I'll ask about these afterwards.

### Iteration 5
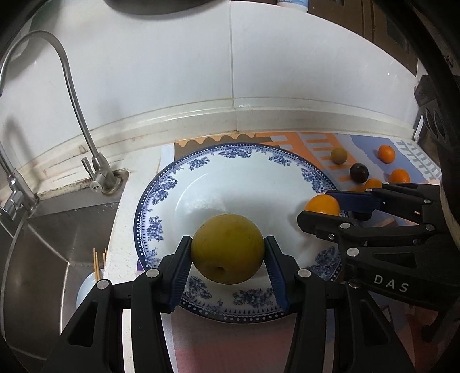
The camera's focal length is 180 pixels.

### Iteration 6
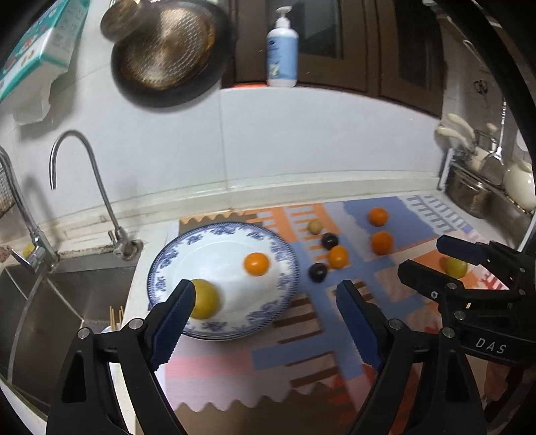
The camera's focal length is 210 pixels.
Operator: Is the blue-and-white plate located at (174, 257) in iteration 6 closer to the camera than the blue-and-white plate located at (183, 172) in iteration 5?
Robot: No.
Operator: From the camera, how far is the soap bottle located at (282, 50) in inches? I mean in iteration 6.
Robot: Approx. 11.0in.
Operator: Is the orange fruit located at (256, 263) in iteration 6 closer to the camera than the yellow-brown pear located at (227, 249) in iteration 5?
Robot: No.
